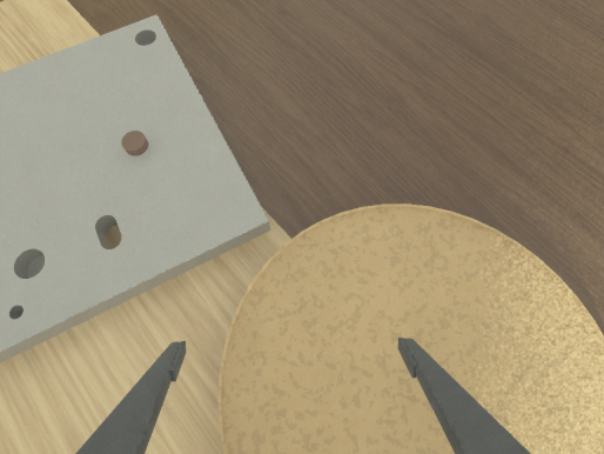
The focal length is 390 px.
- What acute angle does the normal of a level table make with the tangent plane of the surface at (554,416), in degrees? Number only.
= 87
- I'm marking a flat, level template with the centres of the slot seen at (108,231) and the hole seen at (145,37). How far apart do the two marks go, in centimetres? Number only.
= 15
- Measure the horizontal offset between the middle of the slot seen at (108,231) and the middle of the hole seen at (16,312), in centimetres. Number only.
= 6
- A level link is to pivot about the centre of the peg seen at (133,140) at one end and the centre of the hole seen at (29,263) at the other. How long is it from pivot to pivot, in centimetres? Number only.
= 9
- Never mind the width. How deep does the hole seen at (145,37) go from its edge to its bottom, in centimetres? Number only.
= 1
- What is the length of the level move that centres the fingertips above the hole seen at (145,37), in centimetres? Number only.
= 25
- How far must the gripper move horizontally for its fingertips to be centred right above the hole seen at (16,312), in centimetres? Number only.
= 15
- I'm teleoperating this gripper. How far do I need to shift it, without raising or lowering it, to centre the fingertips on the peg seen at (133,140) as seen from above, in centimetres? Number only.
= 16
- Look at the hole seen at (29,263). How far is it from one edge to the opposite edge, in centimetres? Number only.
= 2
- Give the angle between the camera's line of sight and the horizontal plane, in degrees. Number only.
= 69
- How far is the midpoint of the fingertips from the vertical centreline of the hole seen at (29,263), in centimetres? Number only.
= 16
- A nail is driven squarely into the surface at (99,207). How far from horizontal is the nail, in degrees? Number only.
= 90
